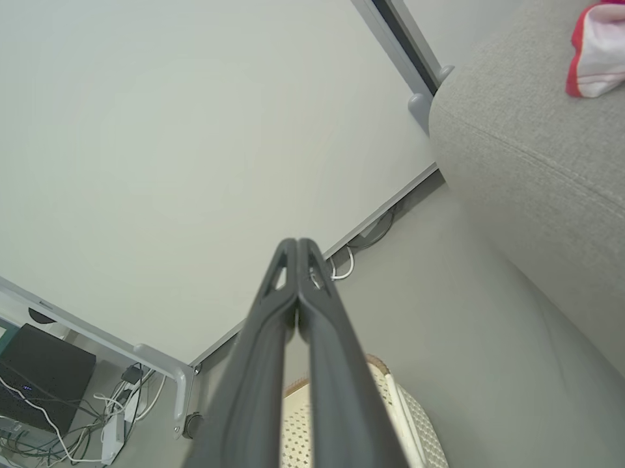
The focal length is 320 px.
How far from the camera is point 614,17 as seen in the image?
195mm

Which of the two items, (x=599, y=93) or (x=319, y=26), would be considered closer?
(x=599, y=93)

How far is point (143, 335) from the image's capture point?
856 mm

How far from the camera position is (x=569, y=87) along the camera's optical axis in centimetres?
22.8

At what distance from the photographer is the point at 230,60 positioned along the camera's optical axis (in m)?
0.565

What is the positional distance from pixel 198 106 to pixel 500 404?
2.289ft

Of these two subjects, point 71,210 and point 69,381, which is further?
point 69,381

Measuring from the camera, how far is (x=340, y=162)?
27.63 inches

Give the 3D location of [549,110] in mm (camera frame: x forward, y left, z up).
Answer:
(244, -182, 95)

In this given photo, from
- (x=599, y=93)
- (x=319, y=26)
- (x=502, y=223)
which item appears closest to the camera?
(x=599, y=93)

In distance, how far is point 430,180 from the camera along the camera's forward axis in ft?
2.784

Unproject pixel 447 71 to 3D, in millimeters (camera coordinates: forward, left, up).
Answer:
(640, -271, 328)

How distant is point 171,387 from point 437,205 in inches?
42.03

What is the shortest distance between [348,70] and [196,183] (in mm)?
383

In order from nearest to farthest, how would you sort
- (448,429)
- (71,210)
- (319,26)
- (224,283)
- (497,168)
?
(497,168)
(448,429)
(319,26)
(71,210)
(224,283)

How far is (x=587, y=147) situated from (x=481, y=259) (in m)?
0.438

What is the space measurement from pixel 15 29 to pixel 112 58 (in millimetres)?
155

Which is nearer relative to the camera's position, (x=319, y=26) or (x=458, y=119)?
(x=458, y=119)

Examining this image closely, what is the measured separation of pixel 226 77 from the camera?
577 mm

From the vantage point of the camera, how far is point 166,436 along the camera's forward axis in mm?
938

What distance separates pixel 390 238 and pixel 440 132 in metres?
0.448

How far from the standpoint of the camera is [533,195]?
0.251 m

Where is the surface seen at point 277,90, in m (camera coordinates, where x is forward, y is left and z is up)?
(0.605, 0.069, 0.276)
